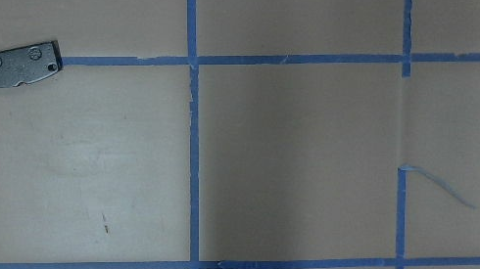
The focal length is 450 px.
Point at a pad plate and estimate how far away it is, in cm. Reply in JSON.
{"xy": [19, 66], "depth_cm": 50.5}
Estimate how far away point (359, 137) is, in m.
0.522
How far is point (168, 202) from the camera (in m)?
0.527
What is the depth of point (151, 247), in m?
0.531
